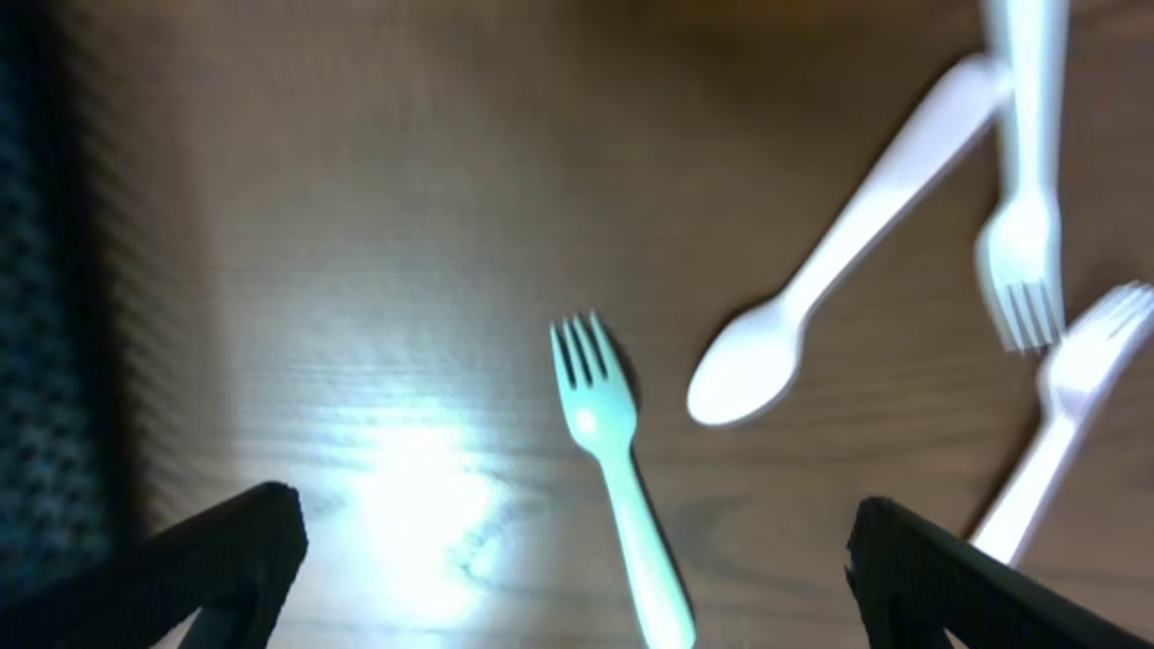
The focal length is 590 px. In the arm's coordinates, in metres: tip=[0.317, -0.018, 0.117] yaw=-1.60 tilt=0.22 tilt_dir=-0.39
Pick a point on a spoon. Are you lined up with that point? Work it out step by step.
Spoon: at (747, 368)
Going straight down, the gripper lands at: (546, 339)
Offset right in the image ≈ 0.077 m
Offset up in the image ≈ -0.012 m
Image right, in the arm's axes = (cos(yaw), sin(yaw)) = (cos(-1.60), sin(-1.60)) = (-0.029, -1.000)
Image up, in the arm's axes = (-sin(yaw), cos(yaw)) = (1.000, -0.029)
Move = offset right × image right + offset up × image up = 0.077 × (-0.029, -1.000) + (-0.012) × (1.000, -0.029) = (-0.014, -0.077) m
New position = tip + move = (0.317, -0.018) + (-0.014, -0.077) = (0.303, -0.095) m
Length of the move = √((-0.014)² + (-0.077)²) = 0.078 m
Lined up (within 0.02 m)? 0.078 ≥ 0.02, so no
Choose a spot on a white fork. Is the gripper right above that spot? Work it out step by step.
White fork: at (1091, 354)
Going straight down, the gripper lands at: (546, 339)
Offset right in the image ≈ 0.217 m
Offset up in the image ≈ -0.009 m
Image right, in the arm's axes = (cos(yaw), sin(yaw)) = (cos(-1.60), sin(-1.60)) = (-0.029, -1.000)
Image up, in the arm's axes = (-sin(yaw), cos(yaw)) = (1.000, -0.029)
Move = offset right × image right + offset up × image up = 0.217 × (-0.029, -1.000) + (-0.009) × (1.000, -0.029) = (-0.015, -0.217) m
New position = tip + move = (0.317, -0.018) + (-0.015, -0.217) = (0.302, -0.235) m
Length of the move = √((-0.015)² + (-0.217)²) = 0.218 m
Lined up (within 0.02 m)? 0.218 ≥ 0.02, so no
